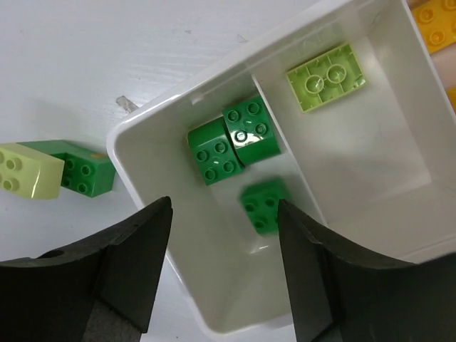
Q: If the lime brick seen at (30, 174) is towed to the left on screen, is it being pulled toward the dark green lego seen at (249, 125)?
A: No
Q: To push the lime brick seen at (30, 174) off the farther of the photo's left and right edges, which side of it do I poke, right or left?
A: Left
